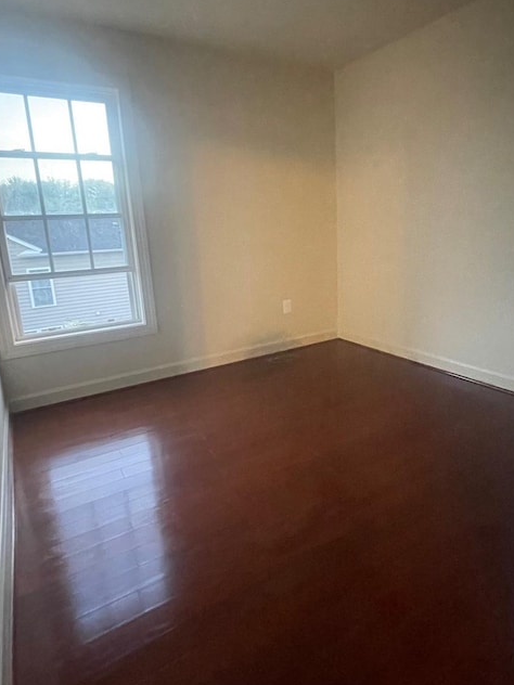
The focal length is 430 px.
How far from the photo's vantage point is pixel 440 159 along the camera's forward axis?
9.30 feet

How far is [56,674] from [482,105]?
3337 mm

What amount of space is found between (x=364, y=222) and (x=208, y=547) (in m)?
2.88

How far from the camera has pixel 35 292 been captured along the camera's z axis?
9.78 feet

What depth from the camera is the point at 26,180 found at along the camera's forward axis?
2.80m

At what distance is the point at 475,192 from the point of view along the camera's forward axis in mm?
2669

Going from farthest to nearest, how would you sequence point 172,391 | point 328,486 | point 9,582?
point 172,391 > point 328,486 > point 9,582

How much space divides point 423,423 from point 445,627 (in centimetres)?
129

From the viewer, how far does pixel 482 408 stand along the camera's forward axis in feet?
8.40

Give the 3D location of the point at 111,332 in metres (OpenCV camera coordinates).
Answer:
(-1.06, -0.08, 3.20)

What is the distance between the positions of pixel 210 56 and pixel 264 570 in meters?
3.30

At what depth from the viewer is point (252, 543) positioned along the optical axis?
164 centimetres

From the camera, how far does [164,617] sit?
54.5 inches

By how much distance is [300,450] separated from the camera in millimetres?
2247

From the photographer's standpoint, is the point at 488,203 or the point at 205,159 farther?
the point at 205,159

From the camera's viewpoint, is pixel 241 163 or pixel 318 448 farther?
pixel 241 163

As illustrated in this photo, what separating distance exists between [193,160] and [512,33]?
2.19 metres

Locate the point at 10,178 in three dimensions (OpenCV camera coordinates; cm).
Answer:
(-155, -105, 275)

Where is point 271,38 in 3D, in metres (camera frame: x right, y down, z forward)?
(0.11, -2.14, 2.87)

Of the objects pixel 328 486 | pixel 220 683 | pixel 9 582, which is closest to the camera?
pixel 220 683

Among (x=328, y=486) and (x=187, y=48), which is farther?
(x=187, y=48)

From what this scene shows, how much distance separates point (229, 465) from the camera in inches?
85.8

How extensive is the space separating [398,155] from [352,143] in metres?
0.54
